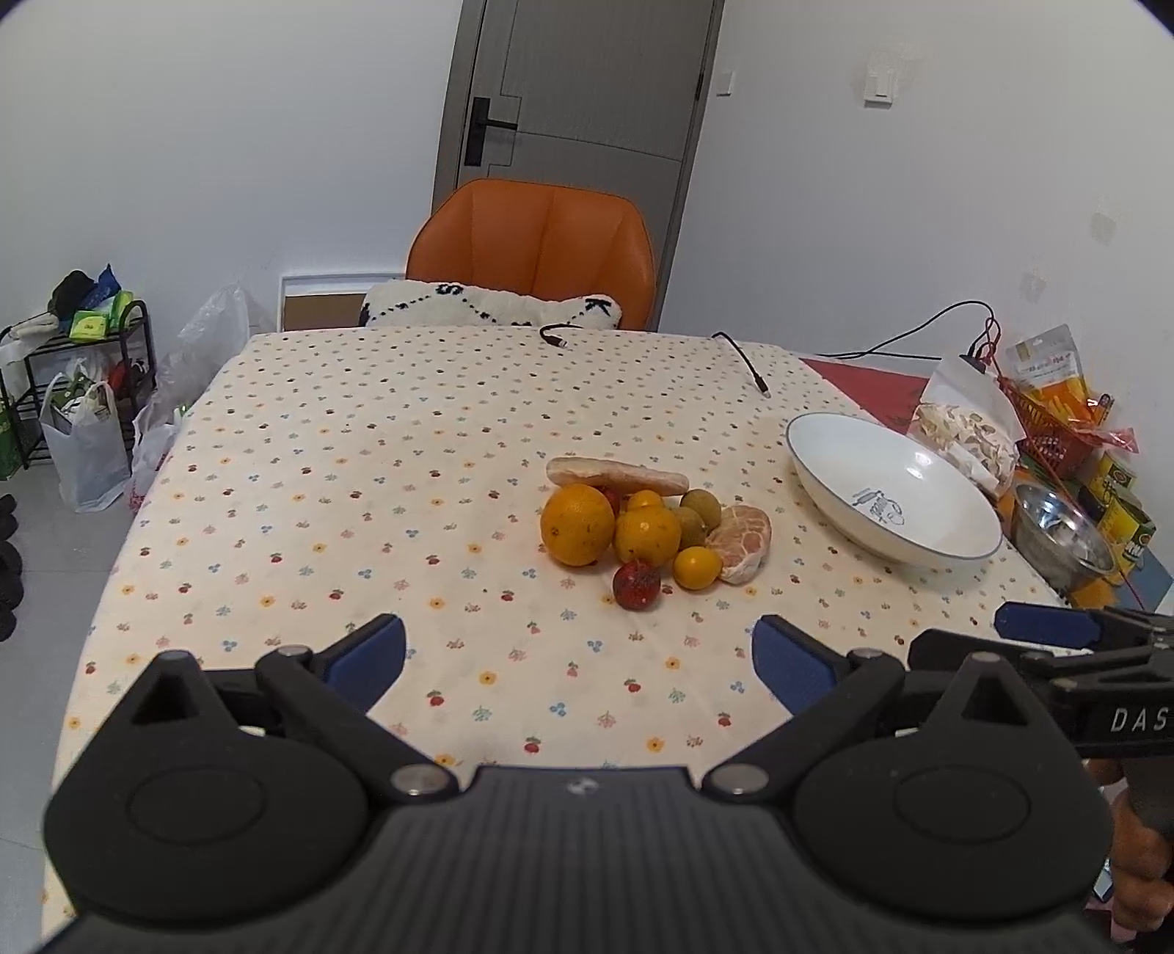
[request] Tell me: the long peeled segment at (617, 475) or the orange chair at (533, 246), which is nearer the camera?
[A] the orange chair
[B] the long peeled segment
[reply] [B]
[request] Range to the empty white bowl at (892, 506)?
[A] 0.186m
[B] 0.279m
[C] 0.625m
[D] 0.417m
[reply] [D]
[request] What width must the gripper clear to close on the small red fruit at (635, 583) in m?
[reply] 0.026m
